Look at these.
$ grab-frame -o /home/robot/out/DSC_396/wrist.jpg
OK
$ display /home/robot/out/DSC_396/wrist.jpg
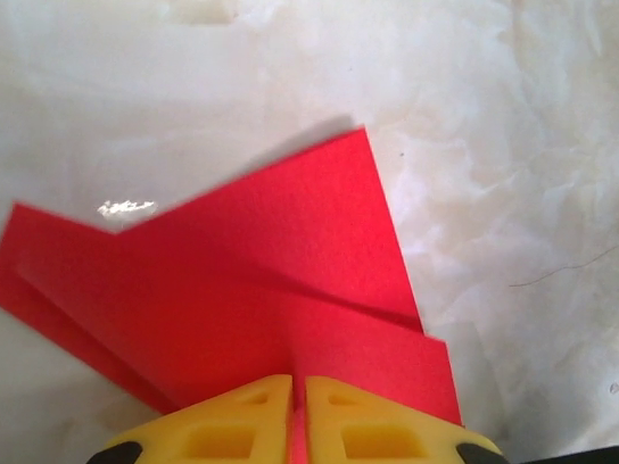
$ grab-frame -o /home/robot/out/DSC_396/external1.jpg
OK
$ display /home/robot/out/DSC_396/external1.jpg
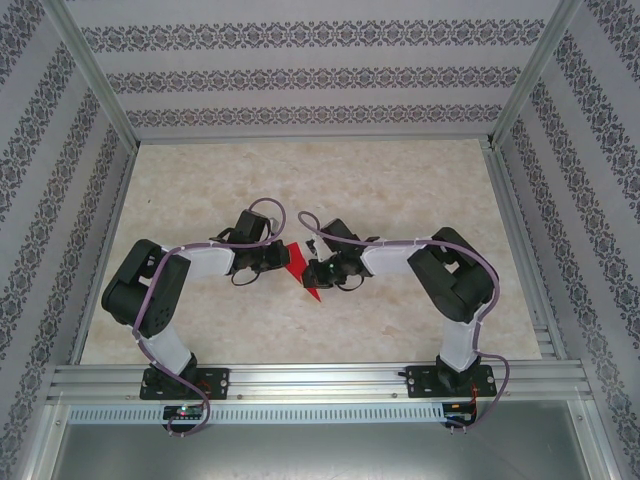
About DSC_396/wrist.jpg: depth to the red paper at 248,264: 3.5 in.
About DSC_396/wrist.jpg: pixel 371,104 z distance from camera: 4.2 in.
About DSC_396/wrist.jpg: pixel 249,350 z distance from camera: 3.6 in.
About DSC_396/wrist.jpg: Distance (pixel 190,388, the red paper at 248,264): 1.0 in.
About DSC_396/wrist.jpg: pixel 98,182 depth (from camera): 2.9 in.
